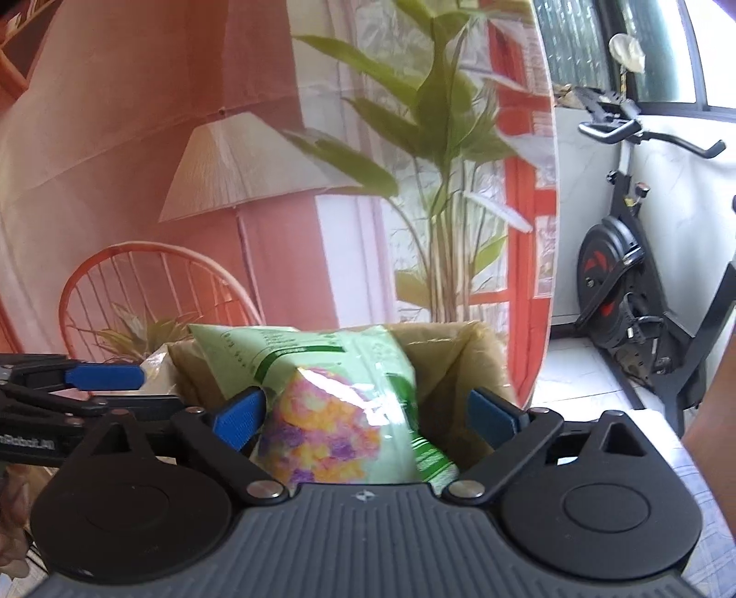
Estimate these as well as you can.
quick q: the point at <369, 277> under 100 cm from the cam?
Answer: Yes.
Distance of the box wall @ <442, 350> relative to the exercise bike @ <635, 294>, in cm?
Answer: It's about 77.3 cm.
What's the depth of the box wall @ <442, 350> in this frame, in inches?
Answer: Approximately 9.7 in.
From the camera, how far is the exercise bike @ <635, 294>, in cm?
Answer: Maybe 67.4 cm.
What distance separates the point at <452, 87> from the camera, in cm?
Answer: About 38.0 cm from the camera.
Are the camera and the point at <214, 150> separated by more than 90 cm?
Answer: No.
